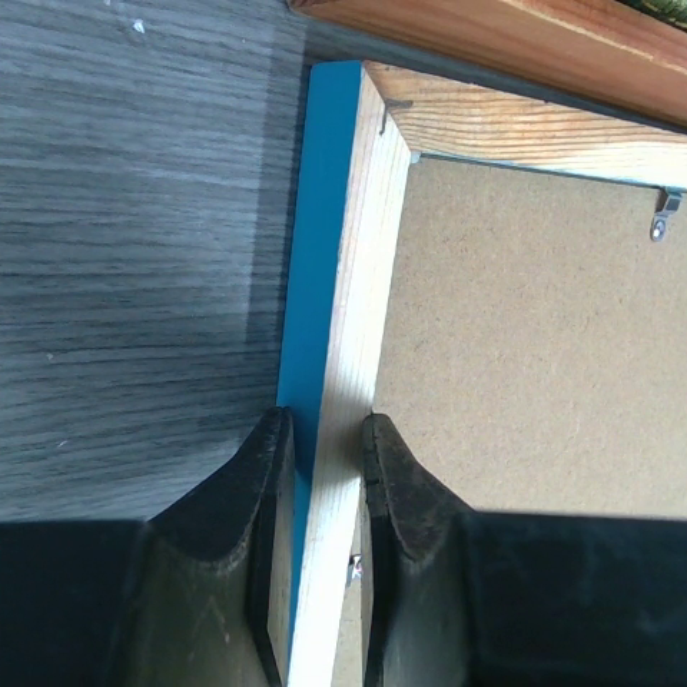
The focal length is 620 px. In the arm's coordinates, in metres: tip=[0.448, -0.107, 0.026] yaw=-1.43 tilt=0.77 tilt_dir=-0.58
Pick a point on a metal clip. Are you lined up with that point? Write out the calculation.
Metal clip: pixel (673, 199)
Spot straight below the gripper: (322, 421)
Error right in the image: about 0.130 m
Error up in the image: about 0.046 m
Image right, in the arm's axes = (cos(yaw), sin(yaw)) = (cos(-1.43), sin(-1.43)) = (0.140, -0.990)
Image up, in the arm's axes = (-sin(yaw), cos(yaw)) = (0.990, 0.140)
Move = error right * image right + error up * image up = 0.130 * (0.140, -0.990) + 0.046 * (0.990, 0.140) = (0.064, -0.122) m
Goal = tip + move = (0.448, -0.107) + (0.064, -0.122) = (0.512, -0.229) m
Length of the move = sqrt(0.064^2 + (-0.122)^2) = 0.138 m
Lined up (within 0.02 m)? 0.138 >= 0.02, so no
